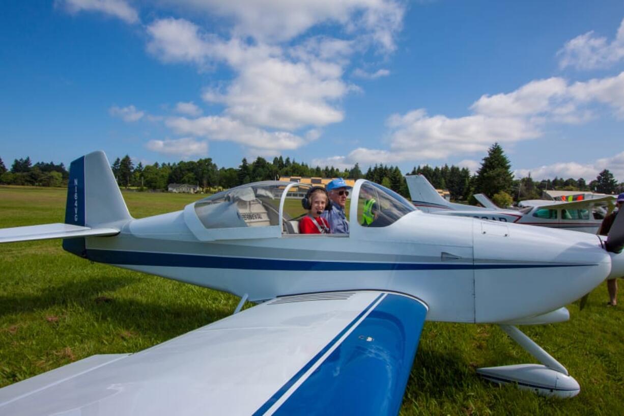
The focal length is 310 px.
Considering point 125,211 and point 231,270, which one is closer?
point 231,270

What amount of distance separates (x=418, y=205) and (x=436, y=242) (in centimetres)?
1397

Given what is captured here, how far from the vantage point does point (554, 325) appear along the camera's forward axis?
14.4 ft

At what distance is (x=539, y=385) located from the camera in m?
2.76

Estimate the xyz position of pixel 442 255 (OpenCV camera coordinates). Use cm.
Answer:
(110, 40, 258)

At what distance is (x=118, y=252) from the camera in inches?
161

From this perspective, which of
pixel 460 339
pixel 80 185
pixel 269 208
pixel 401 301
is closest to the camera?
pixel 401 301

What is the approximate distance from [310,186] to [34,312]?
14.3ft

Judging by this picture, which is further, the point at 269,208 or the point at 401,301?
the point at 269,208

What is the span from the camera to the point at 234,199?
3.36 meters

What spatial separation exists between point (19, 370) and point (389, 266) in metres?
3.77

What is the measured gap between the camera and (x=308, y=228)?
307cm

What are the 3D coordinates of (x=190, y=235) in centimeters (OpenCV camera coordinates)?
(-138, 31, 349)

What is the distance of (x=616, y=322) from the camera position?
177 inches

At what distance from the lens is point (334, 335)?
1823 mm

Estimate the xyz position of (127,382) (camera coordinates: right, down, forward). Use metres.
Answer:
(-0.79, 0.74, 1.31)

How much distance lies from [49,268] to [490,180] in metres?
54.1

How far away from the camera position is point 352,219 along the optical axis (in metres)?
2.82

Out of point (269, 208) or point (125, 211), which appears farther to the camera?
point (125, 211)

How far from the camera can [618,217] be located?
2.39m

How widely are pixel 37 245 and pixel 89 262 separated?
3993 mm

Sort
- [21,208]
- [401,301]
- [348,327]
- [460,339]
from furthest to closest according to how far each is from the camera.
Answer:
[21,208] > [460,339] > [401,301] > [348,327]

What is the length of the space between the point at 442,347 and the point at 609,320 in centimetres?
301
